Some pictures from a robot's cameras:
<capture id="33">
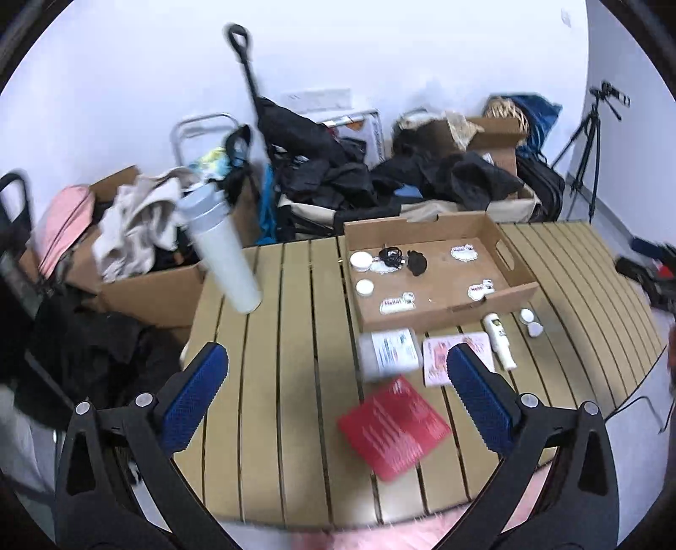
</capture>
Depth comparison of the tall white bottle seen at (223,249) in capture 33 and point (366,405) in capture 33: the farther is the tall white bottle seen at (223,249) in capture 33.
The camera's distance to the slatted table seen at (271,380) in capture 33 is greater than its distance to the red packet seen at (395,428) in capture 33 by 9.0 centimeters.
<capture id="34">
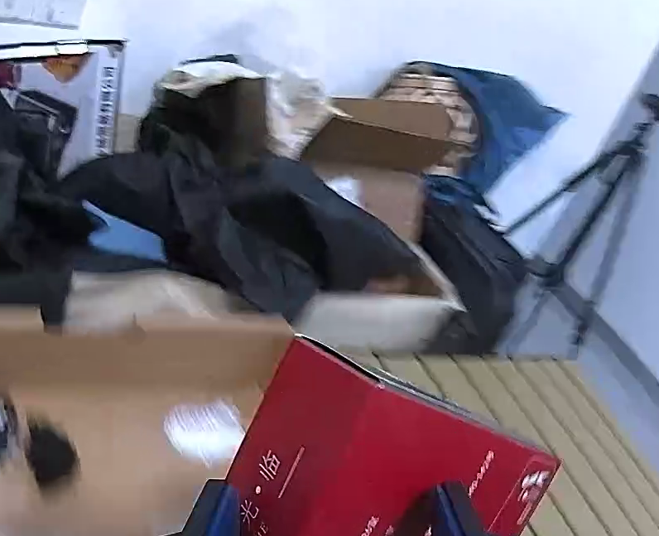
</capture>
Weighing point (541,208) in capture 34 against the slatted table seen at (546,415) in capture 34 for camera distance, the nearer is the slatted table seen at (546,415) in capture 34.
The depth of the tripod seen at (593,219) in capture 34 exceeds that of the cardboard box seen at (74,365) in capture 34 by 79.2 centimeters.
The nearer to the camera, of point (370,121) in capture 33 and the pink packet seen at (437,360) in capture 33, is the pink packet seen at (437,360) in capture 33.
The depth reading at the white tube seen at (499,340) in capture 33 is 32.9 centimeters.
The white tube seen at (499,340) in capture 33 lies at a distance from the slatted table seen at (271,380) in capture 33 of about 35.3 centimeters.
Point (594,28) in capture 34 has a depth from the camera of 108.8 centimeters.
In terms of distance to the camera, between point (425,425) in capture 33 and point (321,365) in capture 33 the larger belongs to point (321,365) in capture 33.
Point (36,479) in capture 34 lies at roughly 26.4 centimeters from the camera.
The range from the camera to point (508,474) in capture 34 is 13.7 centimeters.
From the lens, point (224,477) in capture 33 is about 24.4 centimeters away.
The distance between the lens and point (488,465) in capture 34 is 12.8 centimeters.
